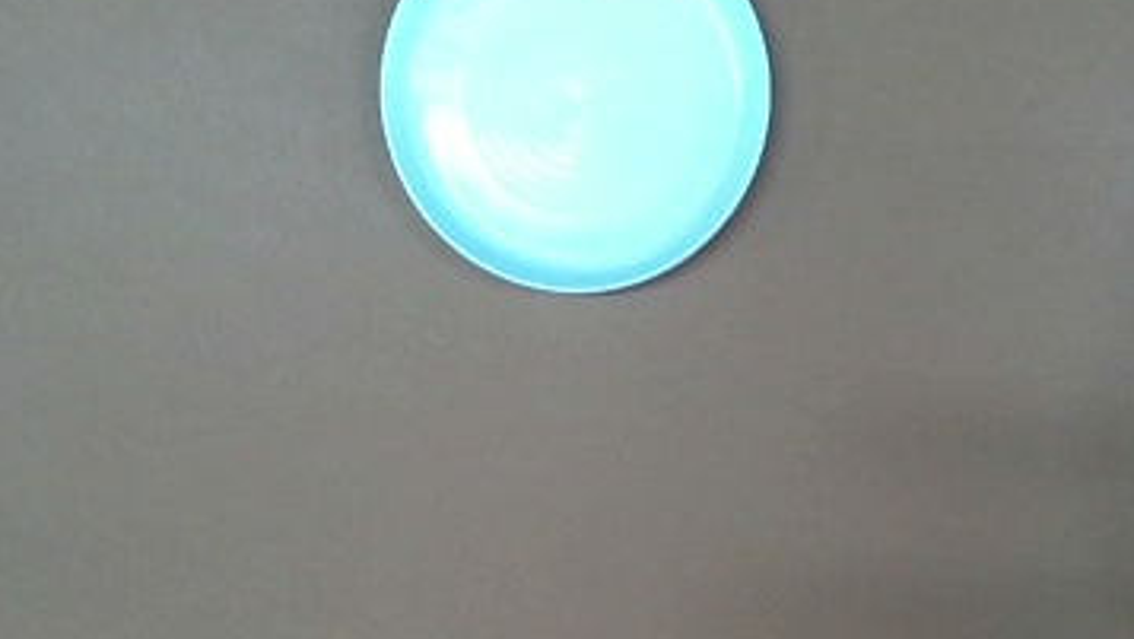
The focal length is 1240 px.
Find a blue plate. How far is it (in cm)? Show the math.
Pixel: (573, 71)
Edge pixels: (382, 90), (770, 90)
Apparent size = 770 − 382 = 388 px
True size ≈ 18.4 cm
Depth = focal length × true size ÷ apparent size = 1240 × 18.4 ÷ 388 = 58.8 cm
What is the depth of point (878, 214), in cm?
60.9
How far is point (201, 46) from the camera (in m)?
0.594
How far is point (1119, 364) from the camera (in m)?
0.623
